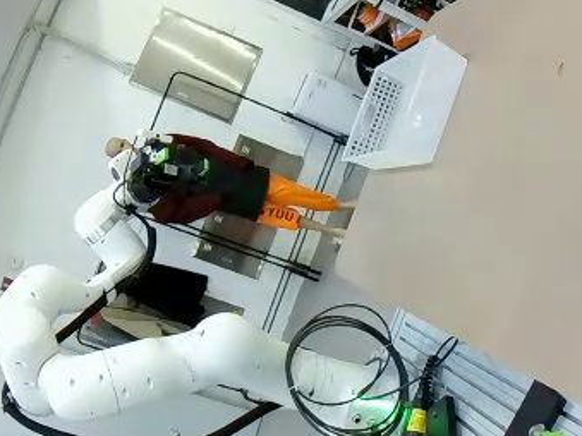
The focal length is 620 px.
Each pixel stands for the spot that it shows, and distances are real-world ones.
direct distance the spot at (563,236)–the spot at (191,205) ... 3.31 metres
closer to camera (the spot at (150,321) vs the spot at (509,36)) ... the spot at (509,36)
the spot at (284,277) depth beyond the spot at (191,205) ... 0.67 metres
the spot at (201,206) depth from viewpoint ... 3.81 metres
depth to the spot at (563,236) ... 0.59 metres
distance from camera to the spot at (93,100) ... 4.30 metres
